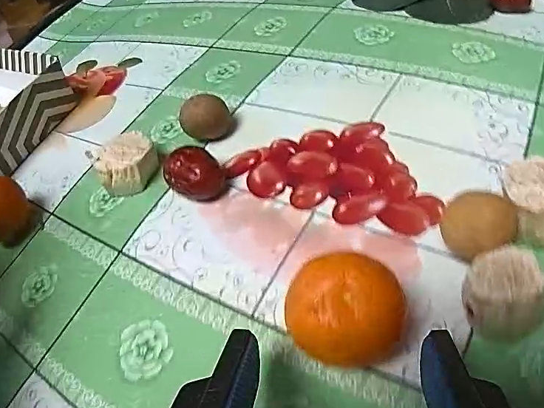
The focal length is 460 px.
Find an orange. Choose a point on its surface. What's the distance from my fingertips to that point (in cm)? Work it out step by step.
Where the fingertips would meet: at (336, 354), depth ≈ 12.9 cm
Orange: at (343, 304), depth ≈ 11.5 cm
Ahead = object depth - fingertip depth = 11.5 - 12.9 = -1.4 cm
Right of the fingertips ≈ 0.2 cm
Down from the fingertips ≈ -1.7 cm
Straight-line distance = √(ahead² + right² + down²) = √((-1.4)² + 0.2² + (-1.7)²) = 2.2 cm
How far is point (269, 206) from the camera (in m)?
0.175
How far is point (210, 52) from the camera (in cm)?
25.9
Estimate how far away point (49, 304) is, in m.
0.160
